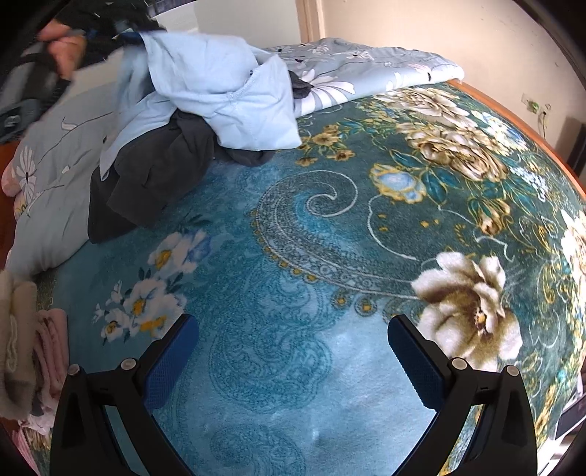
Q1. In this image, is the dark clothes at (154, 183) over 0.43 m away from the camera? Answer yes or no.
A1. No

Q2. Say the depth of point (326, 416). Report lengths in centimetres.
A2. About 15.6 cm.

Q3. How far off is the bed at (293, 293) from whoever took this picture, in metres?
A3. 0.222 m, roughly.

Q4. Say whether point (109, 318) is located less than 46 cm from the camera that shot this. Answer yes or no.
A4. Yes

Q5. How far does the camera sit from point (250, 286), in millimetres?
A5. Approximately 232 mm.

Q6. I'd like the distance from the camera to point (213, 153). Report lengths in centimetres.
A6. Roughly 28.8 cm from the viewpoint.

